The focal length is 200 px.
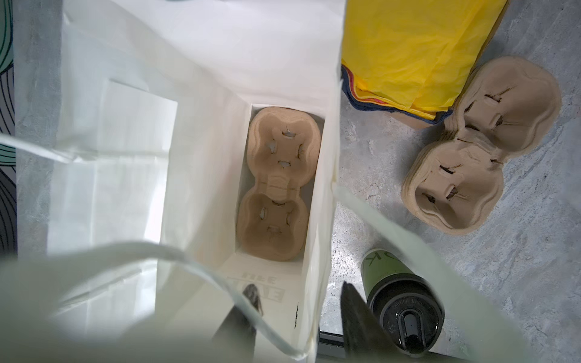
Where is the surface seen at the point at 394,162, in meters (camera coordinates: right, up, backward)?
(0.161, 0.025, -0.333)

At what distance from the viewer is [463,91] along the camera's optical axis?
0.896ft

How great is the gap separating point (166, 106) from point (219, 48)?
53 mm

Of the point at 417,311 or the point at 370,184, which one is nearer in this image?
the point at 417,311

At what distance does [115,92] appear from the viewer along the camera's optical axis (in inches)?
4.37

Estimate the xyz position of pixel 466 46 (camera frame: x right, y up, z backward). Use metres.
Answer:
(0.226, 0.164, -0.271)

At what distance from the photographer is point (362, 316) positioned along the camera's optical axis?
0.250 feet

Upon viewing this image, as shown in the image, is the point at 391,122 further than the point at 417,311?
Yes

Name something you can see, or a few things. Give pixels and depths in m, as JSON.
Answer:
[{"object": "cup carrier", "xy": [276, 184], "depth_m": 0.262}]

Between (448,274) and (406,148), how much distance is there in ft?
0.697

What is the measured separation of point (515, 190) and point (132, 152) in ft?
1.636

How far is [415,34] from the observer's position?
11.06 inches

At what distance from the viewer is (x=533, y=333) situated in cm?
34.8

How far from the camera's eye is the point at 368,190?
341mm

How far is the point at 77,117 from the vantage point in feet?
0.336

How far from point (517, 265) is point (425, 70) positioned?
1.116 feet

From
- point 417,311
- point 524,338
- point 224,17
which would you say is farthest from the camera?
point 524,338

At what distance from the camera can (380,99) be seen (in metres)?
0.280
